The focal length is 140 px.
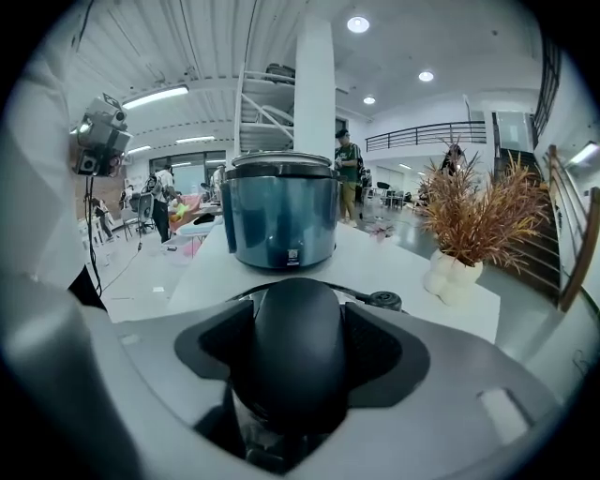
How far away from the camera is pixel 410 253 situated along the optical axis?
355mm

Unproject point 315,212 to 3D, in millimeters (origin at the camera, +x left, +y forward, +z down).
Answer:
(-26, 230, -37)

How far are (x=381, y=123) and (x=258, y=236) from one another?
8.31 meters

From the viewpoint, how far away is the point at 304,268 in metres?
0.30

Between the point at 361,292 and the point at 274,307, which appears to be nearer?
the point at 274,307

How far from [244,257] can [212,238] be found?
302 mm

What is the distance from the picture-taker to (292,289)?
0.367 feet

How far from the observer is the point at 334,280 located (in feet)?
0.84

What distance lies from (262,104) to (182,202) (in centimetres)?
263.3

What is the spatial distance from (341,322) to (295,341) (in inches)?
1.51

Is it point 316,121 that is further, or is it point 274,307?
point 316,121

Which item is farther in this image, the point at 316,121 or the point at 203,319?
the point at 316,121

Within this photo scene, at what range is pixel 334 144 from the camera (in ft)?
3.05

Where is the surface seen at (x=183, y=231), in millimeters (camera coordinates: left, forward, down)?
(786, 799, -25)

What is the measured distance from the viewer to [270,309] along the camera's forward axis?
9.8 cm

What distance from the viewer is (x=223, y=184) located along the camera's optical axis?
0.735 feet

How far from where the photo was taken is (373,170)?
6623 mm

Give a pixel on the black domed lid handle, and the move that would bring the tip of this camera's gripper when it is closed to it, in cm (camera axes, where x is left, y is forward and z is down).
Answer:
[290,356], offset (-0.1, -3.9, 1.8)
